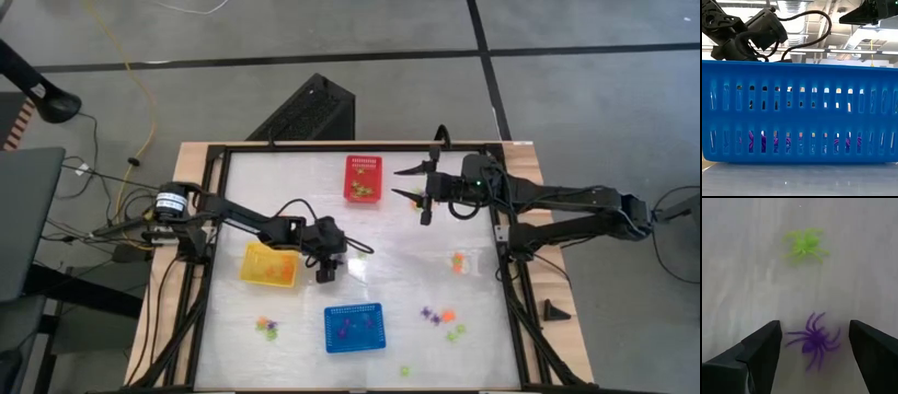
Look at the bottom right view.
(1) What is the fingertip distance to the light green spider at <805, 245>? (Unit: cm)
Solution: 5.9
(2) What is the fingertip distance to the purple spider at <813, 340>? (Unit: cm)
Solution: 0.8
